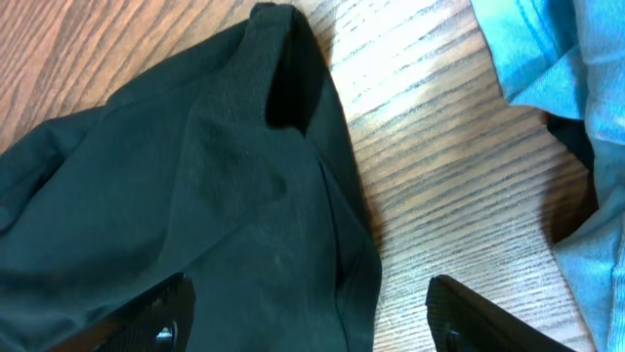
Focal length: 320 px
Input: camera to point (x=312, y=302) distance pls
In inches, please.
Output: About 7.0 inches from the camera.
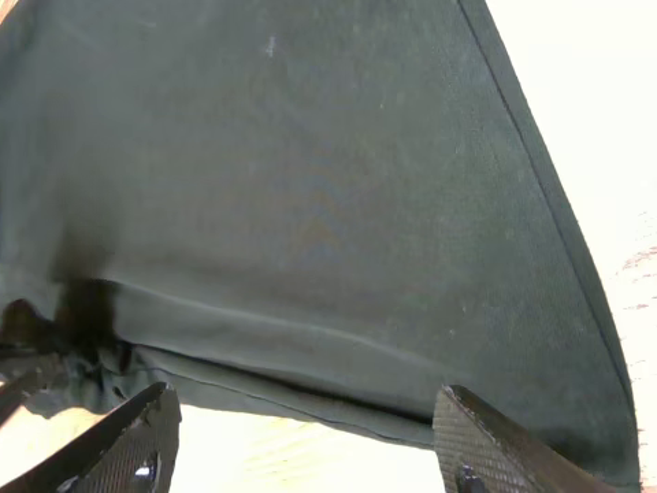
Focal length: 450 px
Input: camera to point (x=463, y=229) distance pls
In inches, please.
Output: About 9.0 inches from the camera.
